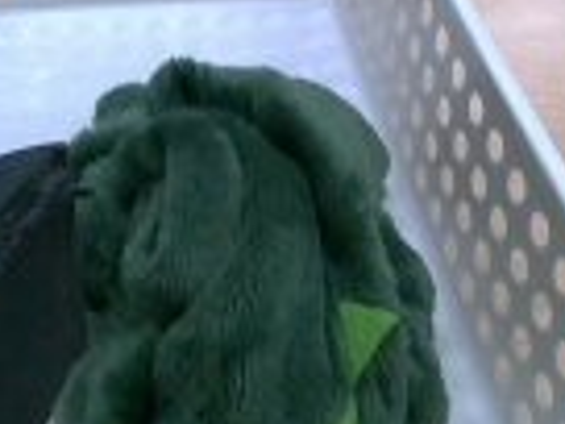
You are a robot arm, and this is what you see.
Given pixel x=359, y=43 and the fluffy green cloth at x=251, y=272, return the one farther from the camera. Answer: pixel x=359, y=43
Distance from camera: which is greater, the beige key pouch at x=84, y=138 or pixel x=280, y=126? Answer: This photo doesn't show any beige key pouch.
